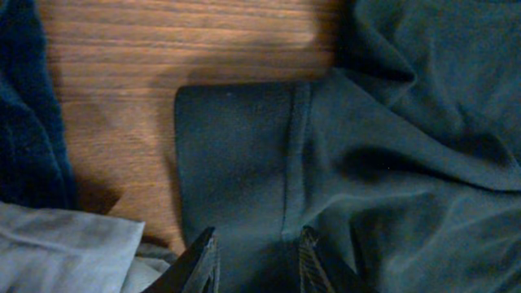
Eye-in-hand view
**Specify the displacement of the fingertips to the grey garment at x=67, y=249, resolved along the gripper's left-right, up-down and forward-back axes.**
It's 78 mm left, 13 mm down and 7 mm forward.

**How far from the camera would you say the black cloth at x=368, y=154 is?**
Approximately 171 mm.

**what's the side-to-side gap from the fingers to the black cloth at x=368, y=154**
70 mm right or so.

